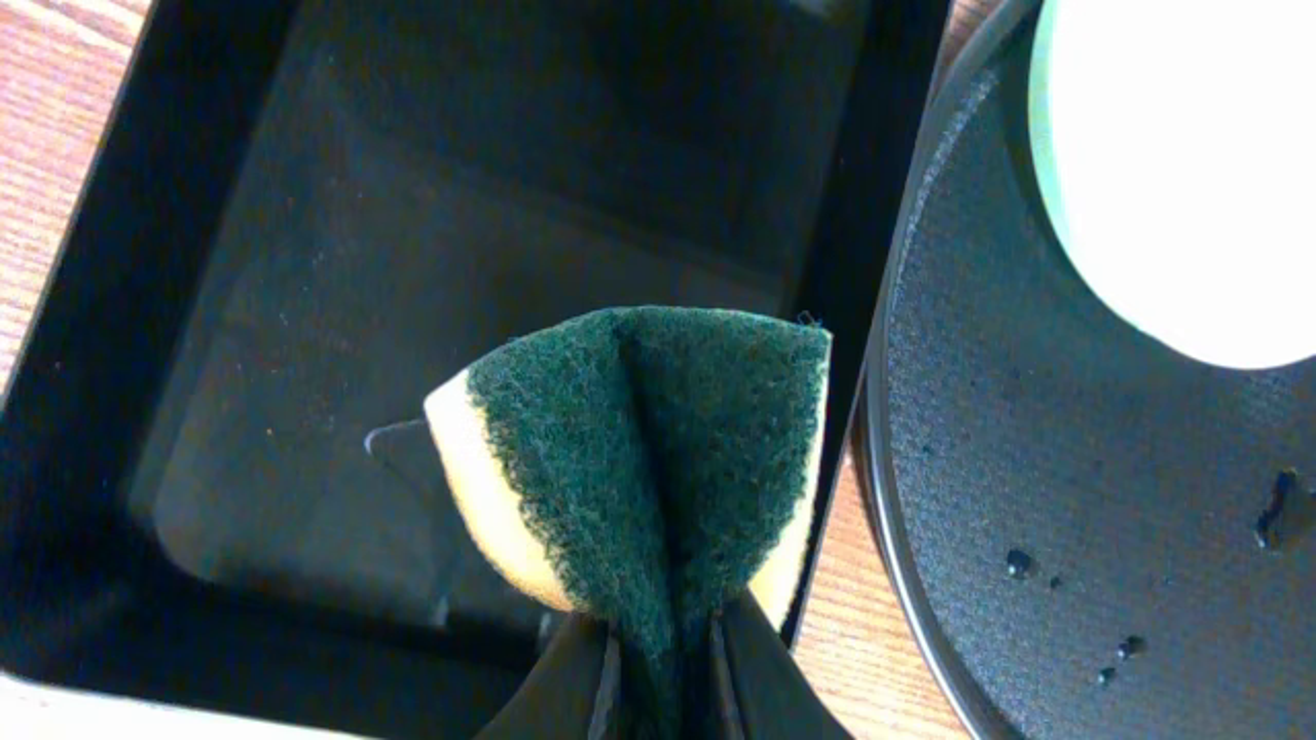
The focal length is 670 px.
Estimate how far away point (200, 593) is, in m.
0.182
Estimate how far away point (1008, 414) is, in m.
0.234
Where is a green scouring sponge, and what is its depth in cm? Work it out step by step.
Pixel: (628, 428)
Edges: (524, 590), (816, 330)
Span in pixels = sqrt((816 - 524)^2 + (590 - 330)^2) = 391 px
Real span: about 5.2 cm
Distance from the camera = focal length * real span / span in pixels = 670 * 5.2 / 391 = 8.9 cm
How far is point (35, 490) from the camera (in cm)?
15.2
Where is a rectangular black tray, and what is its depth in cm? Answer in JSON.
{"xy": [408, 175], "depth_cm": 19.9}
